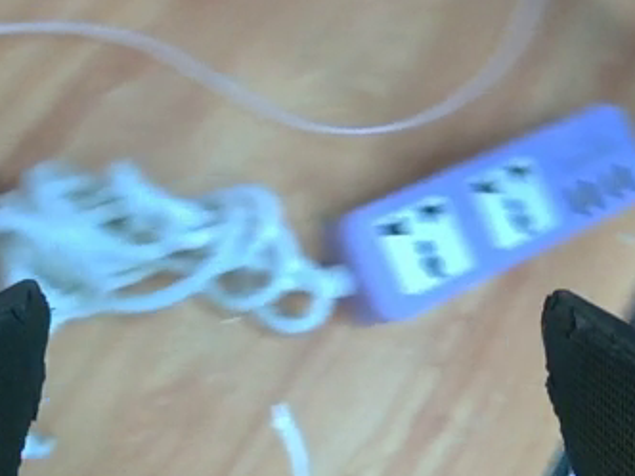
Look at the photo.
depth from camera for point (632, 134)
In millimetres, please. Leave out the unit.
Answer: 396
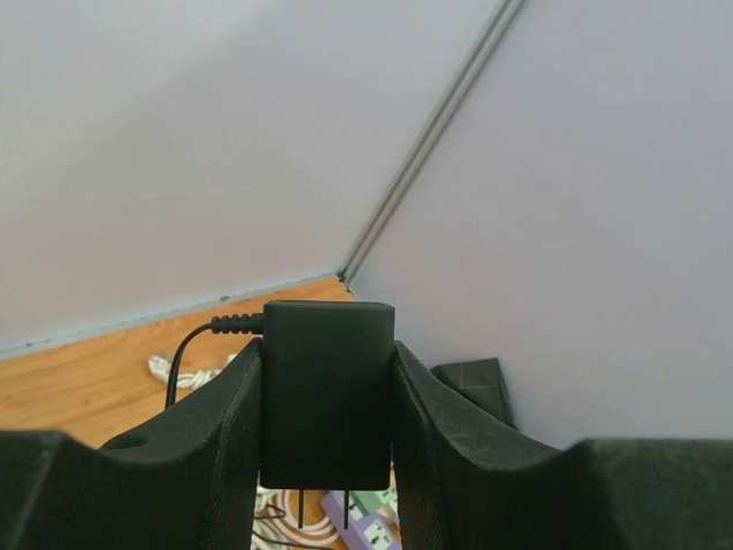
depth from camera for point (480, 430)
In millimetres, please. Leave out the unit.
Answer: 78
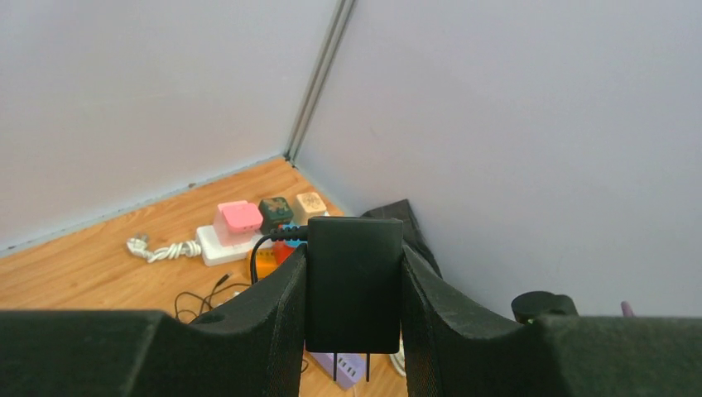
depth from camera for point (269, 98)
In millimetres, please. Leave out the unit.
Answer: 815
